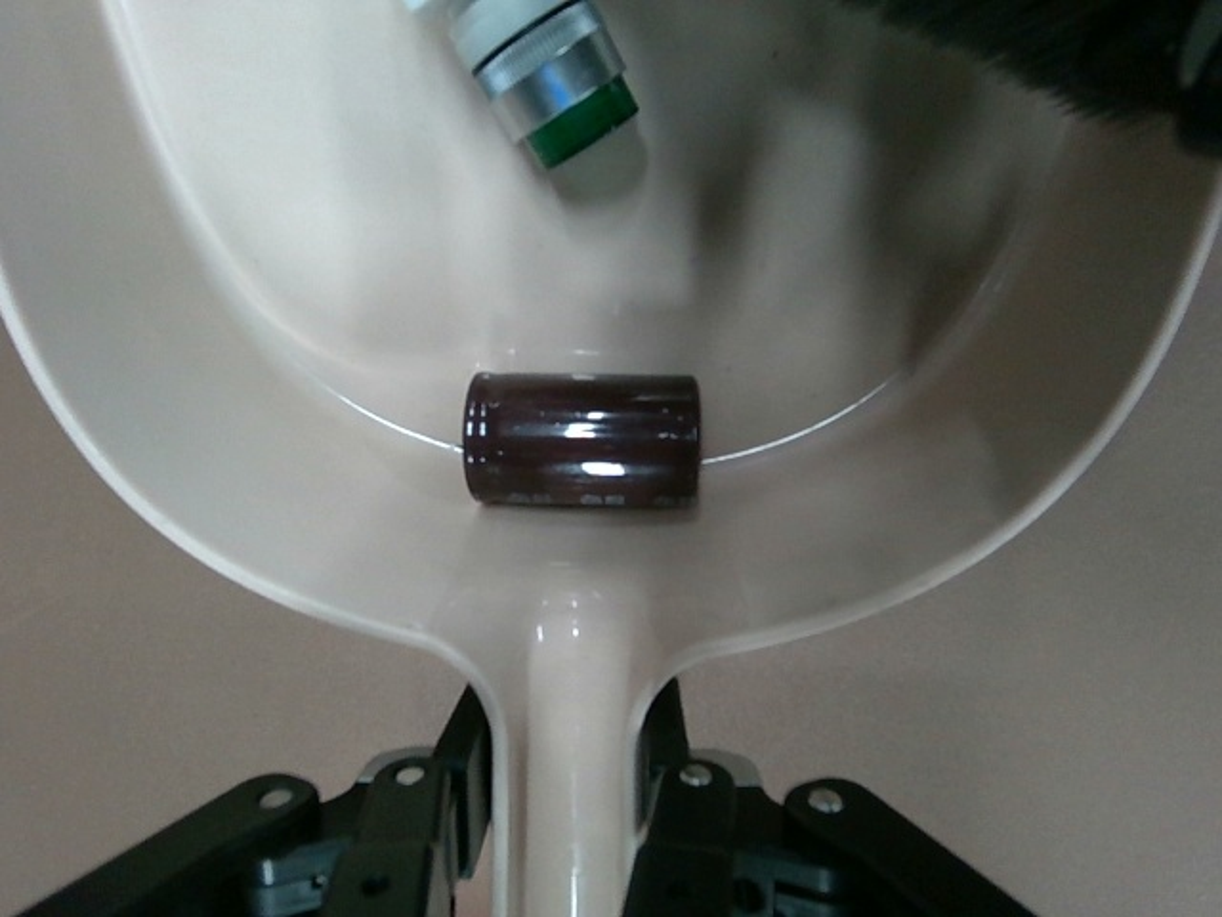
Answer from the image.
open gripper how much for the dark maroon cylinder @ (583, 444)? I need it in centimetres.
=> 3.1 centimetres
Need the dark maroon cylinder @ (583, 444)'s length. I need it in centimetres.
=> 5.4 centimetres
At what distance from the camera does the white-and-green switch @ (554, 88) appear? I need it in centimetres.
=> 15.1 centimetres
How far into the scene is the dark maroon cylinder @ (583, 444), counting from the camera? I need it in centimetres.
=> 16.9 centimetres
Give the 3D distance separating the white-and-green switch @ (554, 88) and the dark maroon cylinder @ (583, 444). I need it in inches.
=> 2.9 inches
